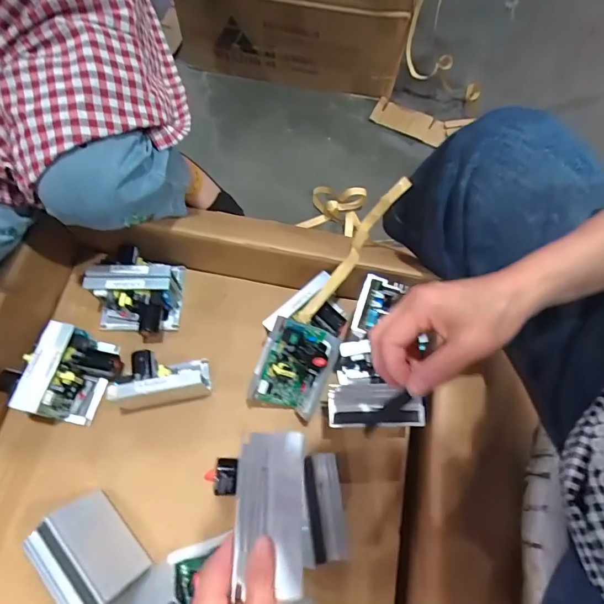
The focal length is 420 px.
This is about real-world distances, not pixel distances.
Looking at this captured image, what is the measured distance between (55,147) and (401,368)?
39.0 centimetres

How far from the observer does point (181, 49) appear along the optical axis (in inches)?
44.44

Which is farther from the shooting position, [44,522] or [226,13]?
[226,13]

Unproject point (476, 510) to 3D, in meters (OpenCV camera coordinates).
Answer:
(0.203, 0.242, 0.483)

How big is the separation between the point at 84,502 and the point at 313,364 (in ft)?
1.044

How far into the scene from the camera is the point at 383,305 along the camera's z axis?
1.741 feet

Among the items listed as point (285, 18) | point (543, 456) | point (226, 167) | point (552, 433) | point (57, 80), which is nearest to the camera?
point (57, 80)

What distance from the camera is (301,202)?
98.2 cm

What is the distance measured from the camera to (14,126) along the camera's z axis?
42.1cm

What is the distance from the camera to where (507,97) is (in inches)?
42.04

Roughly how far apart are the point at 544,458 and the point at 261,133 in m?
0.814

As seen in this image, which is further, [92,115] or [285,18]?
[285,18]

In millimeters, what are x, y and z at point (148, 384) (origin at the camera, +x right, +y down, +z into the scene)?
(-187, 101, 507)

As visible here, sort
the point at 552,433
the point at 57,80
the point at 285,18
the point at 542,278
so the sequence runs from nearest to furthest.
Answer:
1. the point at 542,278
2. the point at 57,80
3. the point at 552,433
4. the point at 285,18

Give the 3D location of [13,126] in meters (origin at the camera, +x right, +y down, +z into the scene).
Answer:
(-0.293, -0.178, 0.422)

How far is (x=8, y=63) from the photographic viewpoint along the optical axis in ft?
1.399

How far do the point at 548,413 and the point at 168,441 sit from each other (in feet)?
1.510

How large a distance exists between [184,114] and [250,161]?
1.277ft

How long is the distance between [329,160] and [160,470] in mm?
710

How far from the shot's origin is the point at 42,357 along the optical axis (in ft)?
1.685

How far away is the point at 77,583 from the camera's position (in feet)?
1.409

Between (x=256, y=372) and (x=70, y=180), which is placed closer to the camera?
(x=70, y=180)

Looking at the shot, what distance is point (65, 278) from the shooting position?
62.8 cm
